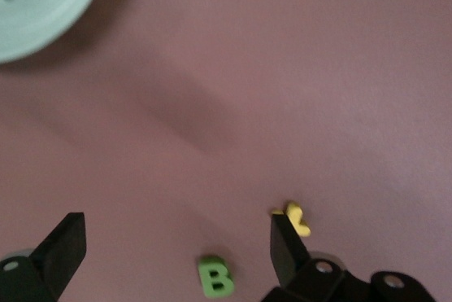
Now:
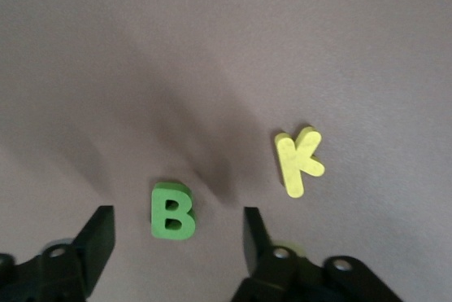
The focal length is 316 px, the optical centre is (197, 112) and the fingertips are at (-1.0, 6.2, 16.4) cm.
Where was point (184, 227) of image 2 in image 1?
[226, 287]
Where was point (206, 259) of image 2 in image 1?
out of view
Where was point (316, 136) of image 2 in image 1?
[299, 212]
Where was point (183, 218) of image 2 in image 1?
[224, 281]
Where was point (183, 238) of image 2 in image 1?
[227, 295]
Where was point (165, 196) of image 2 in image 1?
[208, 268]
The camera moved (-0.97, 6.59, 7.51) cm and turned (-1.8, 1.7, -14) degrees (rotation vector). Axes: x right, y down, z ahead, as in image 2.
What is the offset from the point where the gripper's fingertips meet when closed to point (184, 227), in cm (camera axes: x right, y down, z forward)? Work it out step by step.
Match in image 1: (226, 287)
Lens distortion: small
With the camera's turn undone = (226, 287) rotated by (1.8, -1.7, 14) degrees = (175, 275)
Parallax in y = 275 - 227 = 48 px
Pixels from centre = 275 - 112 = 163 px
Depth = (focal length * move down - pixels from centre * move ahead) / parallax = (316 * 6.59 - 163 * 7.51) / 48 = (2082.44 - 1224.13) / 48 = 858.31 / 48 = 17.9 cm
Right of the camera = (x - centre x) * depth / focal length = (184 - 197) * 17.9 / 316 = -0.7 cm
Down from the camera = (y - centre y) * depth / focal length = (227 - 112) * 17.9 / 316 = 6.5 cm
Offset = (right, down, depth) - fingertips = (-0.7, 6.5, 17.9) - (-1.0, 6.2, 16.4) = (0.3, 0.3, 1.5) cm
Between the fingers? maybe
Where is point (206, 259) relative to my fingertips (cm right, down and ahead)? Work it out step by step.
Match in image 1: out of view, so can't triangulate
Depth by eye ≈ 18.5 cm
Right of the camera = (x - centre x) * depth / focal length = (206 - 197) * 18.5 / 316 = 0.5 cm
Down from the camera = (y - centre y) * depth / focal length = (259 - 112) * 18.5 / 316 = 8.6 cm
Offset = (right, down, depth) - fingertips = (0.5, 8.6, 18.5) - (-1.0, 6.2, 16.4) = (1.5, 2.4, 2.1) cm
Between the fingers? no
